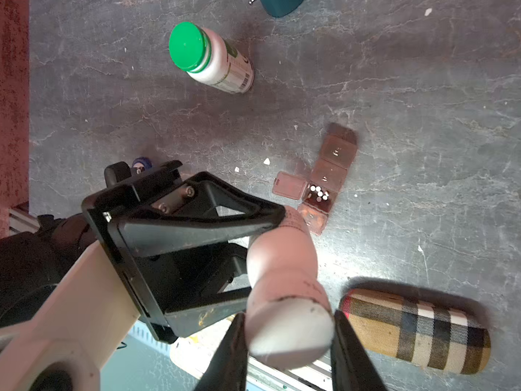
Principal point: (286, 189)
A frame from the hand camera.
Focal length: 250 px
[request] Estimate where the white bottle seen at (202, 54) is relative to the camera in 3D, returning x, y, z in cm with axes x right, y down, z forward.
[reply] [-7.9, -11.9, 23.6]
